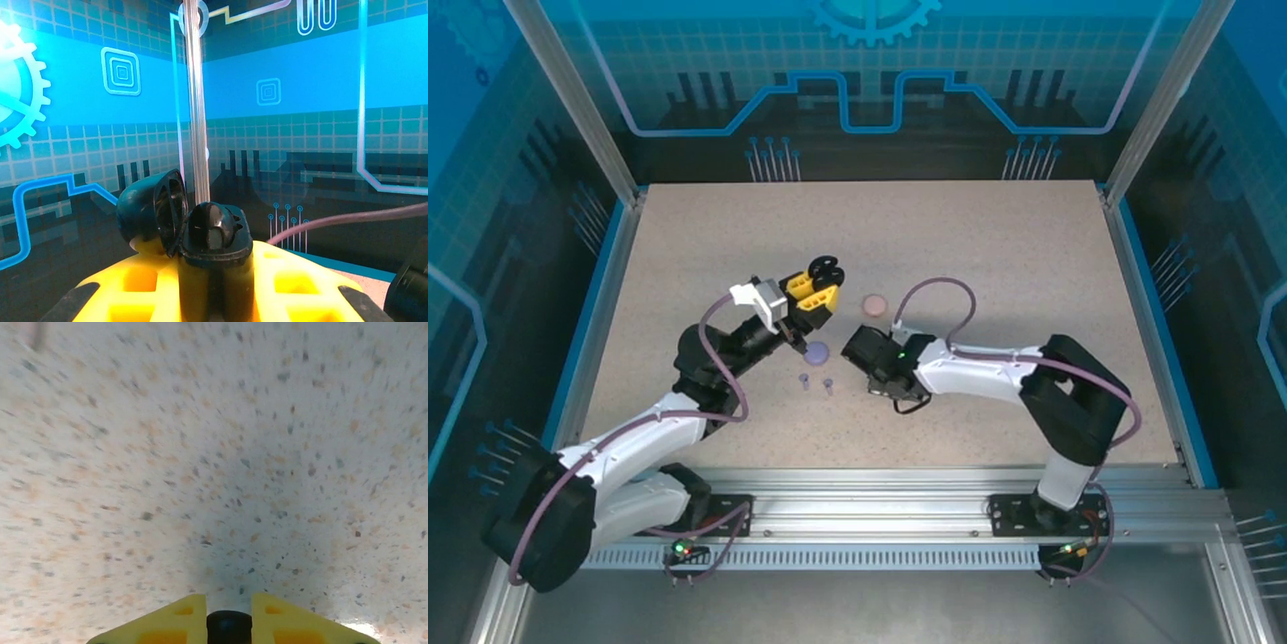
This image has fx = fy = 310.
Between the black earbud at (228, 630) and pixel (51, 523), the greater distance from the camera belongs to pixel (51, 523).
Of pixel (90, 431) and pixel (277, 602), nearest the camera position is pixel (277, 602).
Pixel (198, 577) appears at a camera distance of 11.5 cm.
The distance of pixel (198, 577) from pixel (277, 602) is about 4.1 cm.
